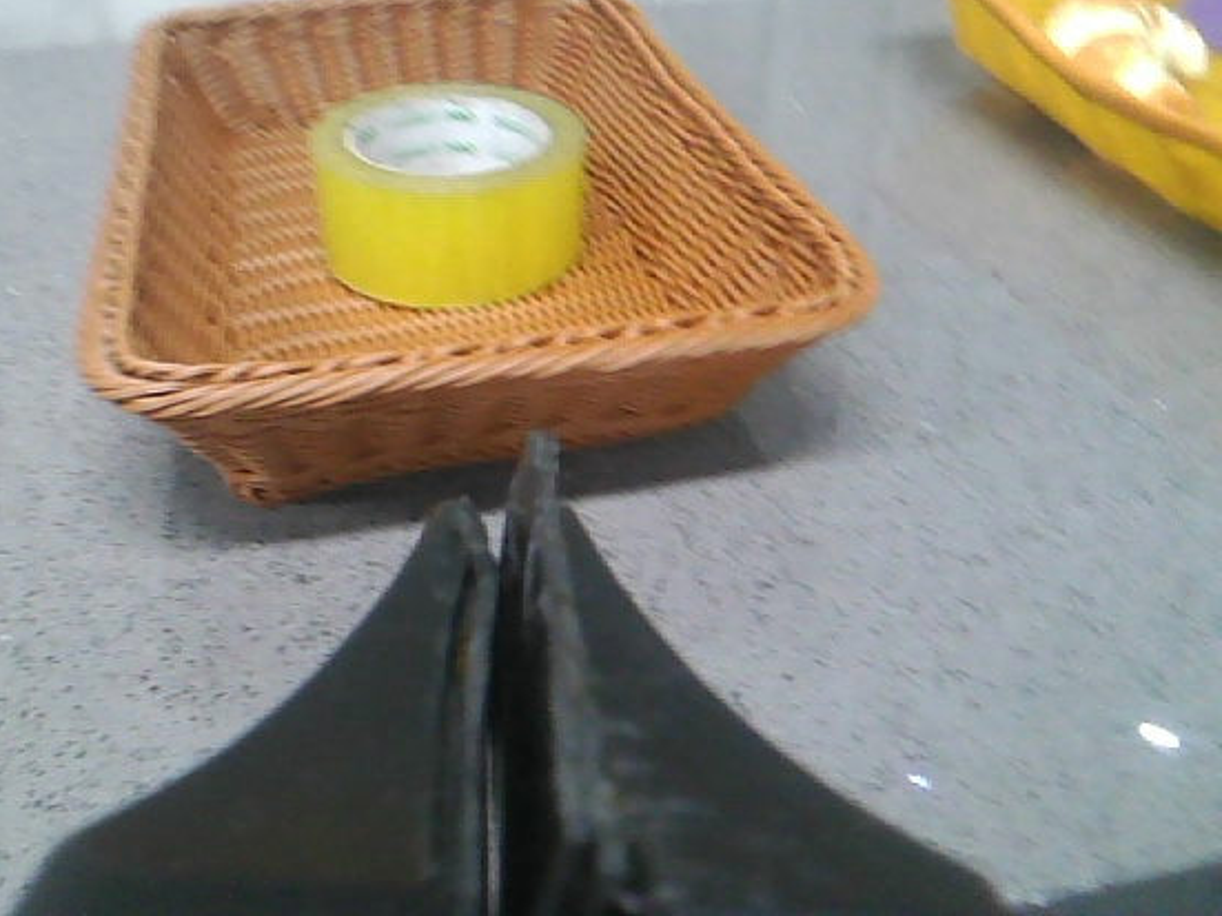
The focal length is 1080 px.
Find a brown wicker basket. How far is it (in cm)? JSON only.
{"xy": [471, 373], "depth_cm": 30.0}
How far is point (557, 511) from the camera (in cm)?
10.7
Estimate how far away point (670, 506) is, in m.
0.348
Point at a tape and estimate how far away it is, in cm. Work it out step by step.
Pixel: (449, 194)
Endpoints: (318, 202), (586, 188)
Size in pixels = √((586 - 318)² + (202 - 188)²) = 268 px
Real size ≈ 10.5 cm
Depth = focal length · real size / size in pixels = 1080 · 10.5 / 268 = 42.3 cm
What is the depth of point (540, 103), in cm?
46.2
